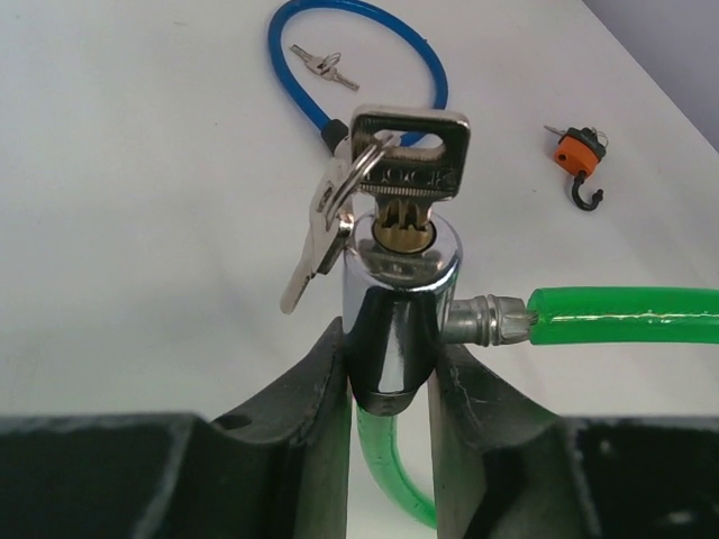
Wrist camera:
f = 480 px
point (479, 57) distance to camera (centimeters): 54
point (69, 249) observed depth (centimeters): 28
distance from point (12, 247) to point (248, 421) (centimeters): 26
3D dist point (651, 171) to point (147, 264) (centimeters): 54
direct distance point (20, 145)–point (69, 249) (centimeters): 8
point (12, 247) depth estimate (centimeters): 27
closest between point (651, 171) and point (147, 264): point (147, 264)
